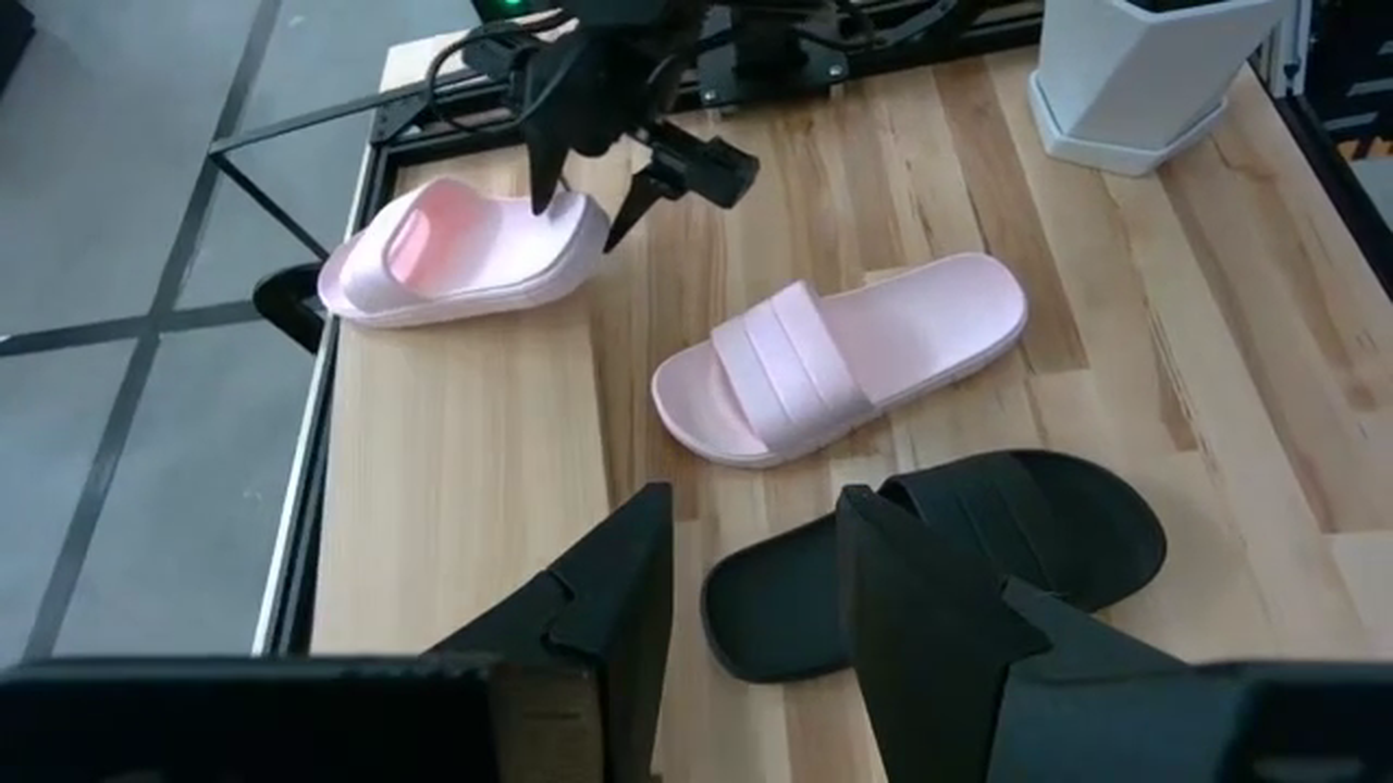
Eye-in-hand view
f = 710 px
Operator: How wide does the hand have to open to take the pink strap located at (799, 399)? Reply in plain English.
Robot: Close to 2.8 inches.
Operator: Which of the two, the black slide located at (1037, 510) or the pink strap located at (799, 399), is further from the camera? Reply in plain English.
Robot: I'd go with the pink strap.
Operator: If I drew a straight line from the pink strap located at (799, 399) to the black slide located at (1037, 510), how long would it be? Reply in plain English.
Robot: About 5.7 inches apart.
